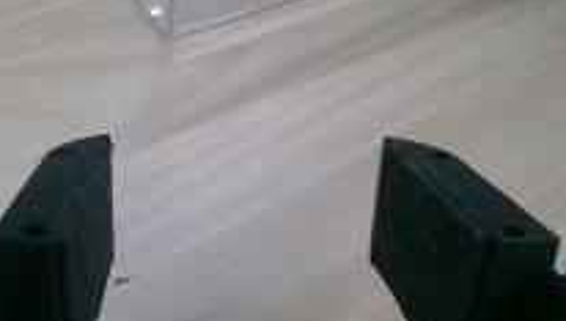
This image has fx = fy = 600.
Measured from the camera, the spot at (328, 28) is 203mm away.
Of the spot at (311, 86) and the spot at (476, 294), the one in front from the camera's view is the spot at (476, 294).
When the spot at (149, 198) and the spot at (177, 67) are compared by camera distance, the farther is the spot at (177, 67).
